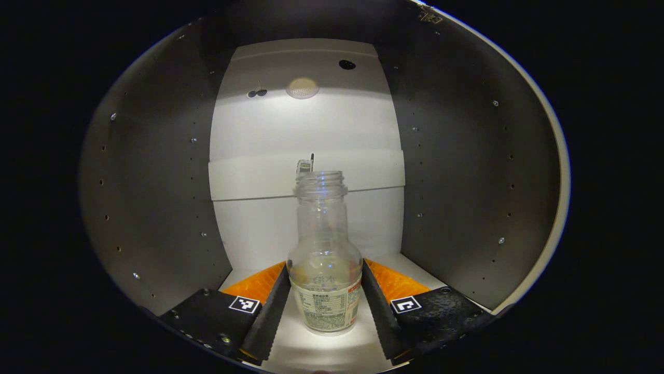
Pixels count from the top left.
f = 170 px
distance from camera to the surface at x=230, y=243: 24.8 centimeters
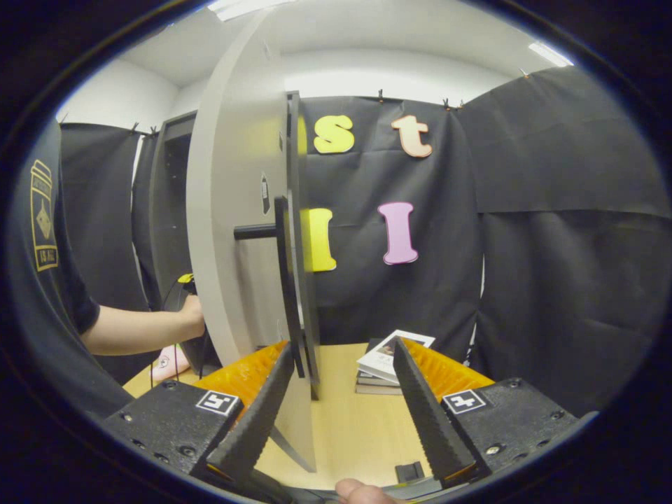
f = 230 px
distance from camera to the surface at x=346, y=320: 100.5 centimeters
